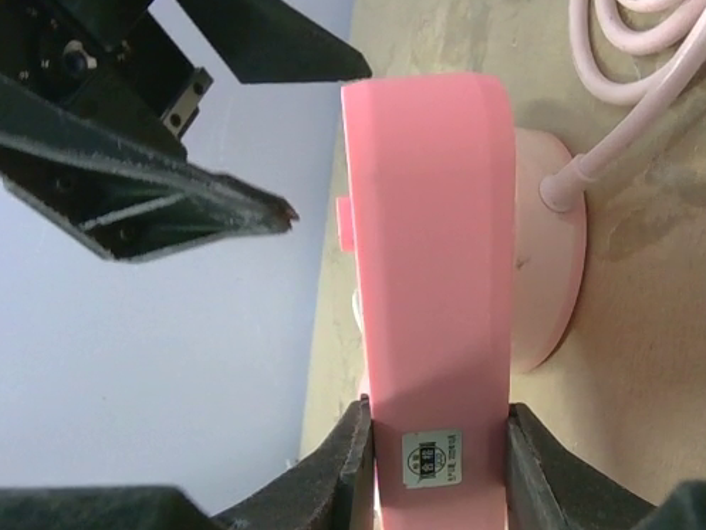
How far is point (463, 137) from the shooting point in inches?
4.17

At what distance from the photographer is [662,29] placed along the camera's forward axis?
171 mm

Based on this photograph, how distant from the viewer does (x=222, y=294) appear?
73.3 cm

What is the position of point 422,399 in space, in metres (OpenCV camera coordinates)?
(0.015, 0.028, 0.126)

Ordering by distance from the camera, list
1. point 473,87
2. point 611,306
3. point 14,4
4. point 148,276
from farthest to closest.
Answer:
1. point 148,276
2. point 14,4
3. point 611,306
4. point 473,87

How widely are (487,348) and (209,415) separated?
27.37 inches

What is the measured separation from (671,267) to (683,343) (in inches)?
0.88

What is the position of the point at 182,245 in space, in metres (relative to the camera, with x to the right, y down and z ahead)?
(-0.064, -0.007, 0.249)

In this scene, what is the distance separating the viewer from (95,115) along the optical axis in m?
0.244

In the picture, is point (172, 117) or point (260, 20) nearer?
point (260, 20)

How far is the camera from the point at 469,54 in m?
0.331

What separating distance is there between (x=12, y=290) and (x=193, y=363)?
0.639 feet

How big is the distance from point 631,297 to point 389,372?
0.324 ft

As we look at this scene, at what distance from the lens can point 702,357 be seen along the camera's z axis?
151mm

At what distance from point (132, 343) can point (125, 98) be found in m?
0.525

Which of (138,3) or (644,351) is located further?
(138,3)

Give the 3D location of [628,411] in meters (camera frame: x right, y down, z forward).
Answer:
(0.085, 0.045, 0.179)

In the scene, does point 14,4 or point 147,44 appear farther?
point 147,44

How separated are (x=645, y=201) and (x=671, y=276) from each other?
26mm

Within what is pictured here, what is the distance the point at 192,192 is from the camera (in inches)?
8.62

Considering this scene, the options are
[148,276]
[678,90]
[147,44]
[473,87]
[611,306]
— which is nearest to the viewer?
[473,87]

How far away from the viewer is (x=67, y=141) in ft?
0.686

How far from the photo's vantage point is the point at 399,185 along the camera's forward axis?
0.356 feet
